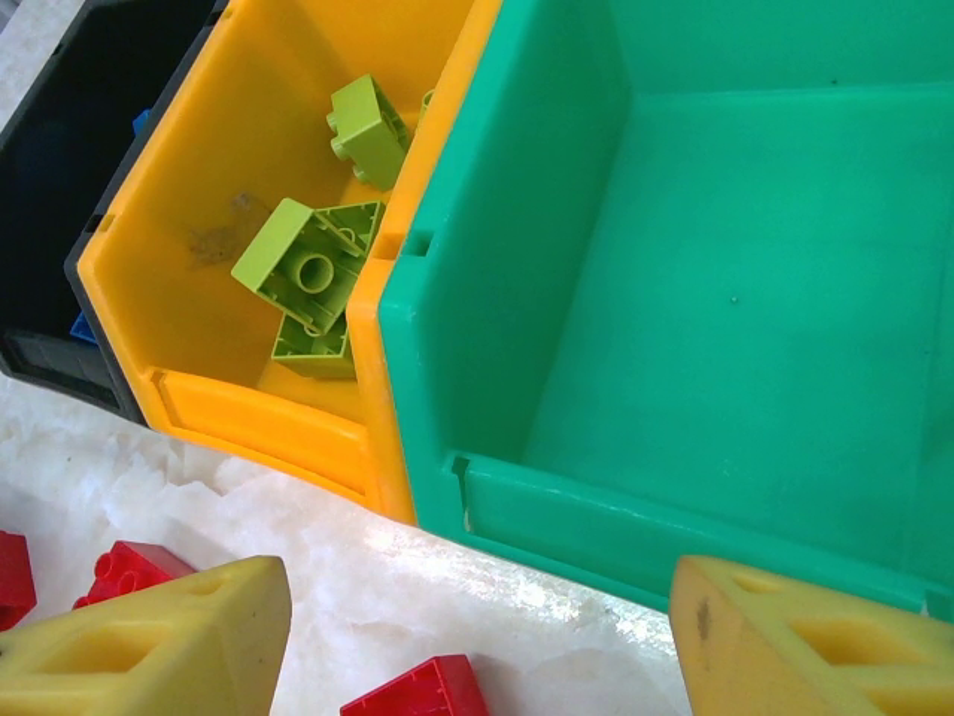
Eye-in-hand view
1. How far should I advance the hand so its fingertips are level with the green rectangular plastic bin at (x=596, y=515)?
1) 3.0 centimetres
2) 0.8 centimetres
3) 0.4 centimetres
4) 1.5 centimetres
1) 3.0 centimetres
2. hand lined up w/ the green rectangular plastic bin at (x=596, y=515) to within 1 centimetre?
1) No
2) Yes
1) No
